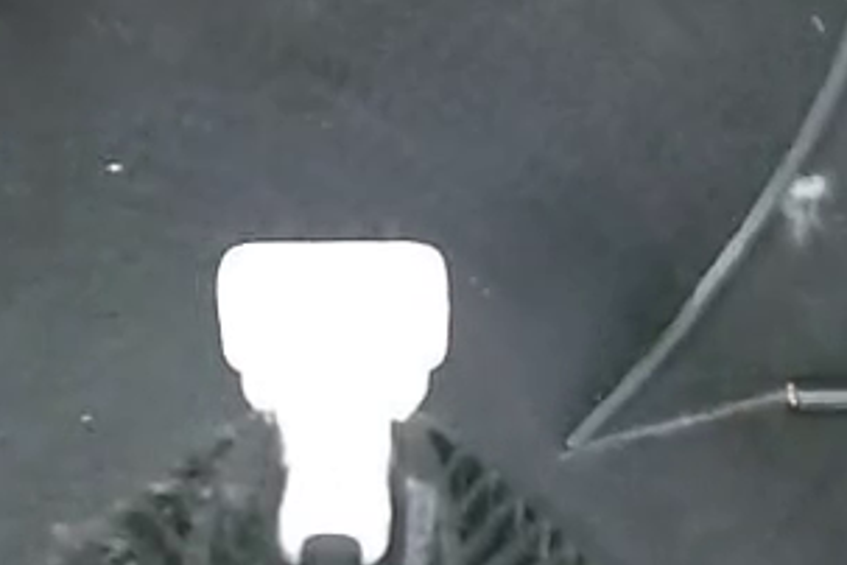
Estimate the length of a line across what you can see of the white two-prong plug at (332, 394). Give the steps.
Real size: about 3.0 cm
Edge pixels: (332, 241), (332, 532)
Size in pixels = 532 - 241 = 291 px
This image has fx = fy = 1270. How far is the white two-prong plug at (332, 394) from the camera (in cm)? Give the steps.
Distance = focal length * real size / size in pixels = 1270 * 3.0 / 291 = 13.1 cm
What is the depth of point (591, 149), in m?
0.211
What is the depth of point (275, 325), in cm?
13.1
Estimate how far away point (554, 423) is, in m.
0.222
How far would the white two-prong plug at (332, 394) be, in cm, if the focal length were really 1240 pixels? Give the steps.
Distance = focal length * real size / size in pixels = 1240 * 3.0 / 291 = 12.8 cm
